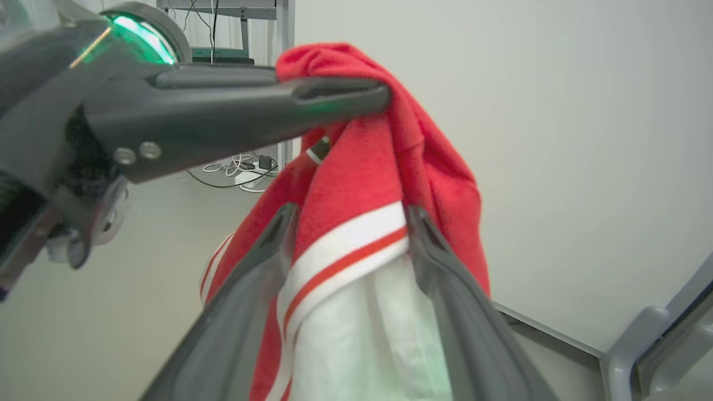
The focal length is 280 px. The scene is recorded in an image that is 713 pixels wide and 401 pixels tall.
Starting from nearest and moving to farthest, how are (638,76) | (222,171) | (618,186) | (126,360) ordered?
(638,76) → (618,186) → (126,360) → (222,171)

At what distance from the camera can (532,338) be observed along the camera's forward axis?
2.233ft

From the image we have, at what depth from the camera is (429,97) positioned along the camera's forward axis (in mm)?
590

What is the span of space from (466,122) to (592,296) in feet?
1.460

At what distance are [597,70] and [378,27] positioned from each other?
42.1cm

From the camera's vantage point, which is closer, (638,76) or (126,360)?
(638,76)

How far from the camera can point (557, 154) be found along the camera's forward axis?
496 mm

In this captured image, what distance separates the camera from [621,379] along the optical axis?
52.3 cm

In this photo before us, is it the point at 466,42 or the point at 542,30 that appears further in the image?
the point at 466,42

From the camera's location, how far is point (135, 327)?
605mm

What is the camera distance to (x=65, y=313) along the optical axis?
2.026 ft

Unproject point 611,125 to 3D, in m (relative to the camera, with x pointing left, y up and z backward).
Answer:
(-0.432, 0.126, -0.438)

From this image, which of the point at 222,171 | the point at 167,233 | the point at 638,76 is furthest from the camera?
the point at 222,171

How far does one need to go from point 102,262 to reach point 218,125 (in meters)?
1.015

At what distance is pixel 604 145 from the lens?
0.452m

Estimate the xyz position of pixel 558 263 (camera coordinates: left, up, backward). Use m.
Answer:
(-0.429, -0.133, -0.560)

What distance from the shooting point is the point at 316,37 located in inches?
27.08

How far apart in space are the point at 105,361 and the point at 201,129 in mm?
757

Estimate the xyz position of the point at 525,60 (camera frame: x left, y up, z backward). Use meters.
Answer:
(-0.305, 0.249, -0.474)

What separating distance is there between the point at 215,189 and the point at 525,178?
1149 mm

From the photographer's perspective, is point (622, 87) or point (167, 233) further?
point (167, 233)

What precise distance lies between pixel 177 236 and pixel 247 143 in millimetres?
1002

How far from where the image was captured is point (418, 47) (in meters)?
0.566
